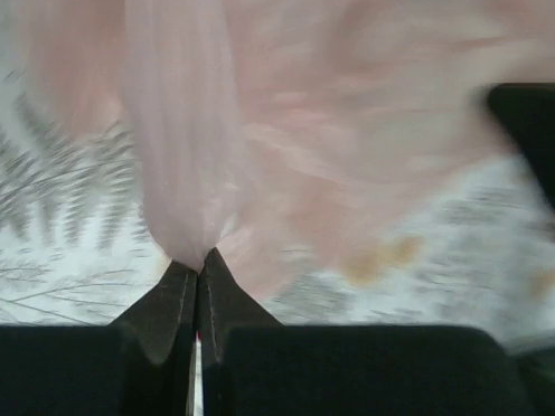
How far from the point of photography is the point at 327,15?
289 millimetres

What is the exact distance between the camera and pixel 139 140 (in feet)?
0.807

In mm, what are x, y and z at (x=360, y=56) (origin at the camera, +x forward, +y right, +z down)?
(313, 52, -97)

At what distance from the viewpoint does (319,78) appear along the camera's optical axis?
30.1 cm

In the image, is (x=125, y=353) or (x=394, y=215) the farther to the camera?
(x=394, y=215)

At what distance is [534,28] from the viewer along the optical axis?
39.9 cm

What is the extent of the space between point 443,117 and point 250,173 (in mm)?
166

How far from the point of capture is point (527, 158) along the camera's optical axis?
0.872 ft

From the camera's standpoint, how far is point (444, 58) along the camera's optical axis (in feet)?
1.160

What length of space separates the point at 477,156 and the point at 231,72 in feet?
0.792

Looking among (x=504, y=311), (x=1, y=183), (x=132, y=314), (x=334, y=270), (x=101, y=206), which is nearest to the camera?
(x=132, y=314)

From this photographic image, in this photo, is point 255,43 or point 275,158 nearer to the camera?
point 255,43

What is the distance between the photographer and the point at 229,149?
0.272m

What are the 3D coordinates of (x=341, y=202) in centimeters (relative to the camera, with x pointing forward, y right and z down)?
(34.4, 4.3, -0.4)

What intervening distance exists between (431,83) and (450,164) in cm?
7.4

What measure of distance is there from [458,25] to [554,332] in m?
0.397

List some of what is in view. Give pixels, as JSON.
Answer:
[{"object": "film", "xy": [270, 84]}]

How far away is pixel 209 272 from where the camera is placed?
0.117m
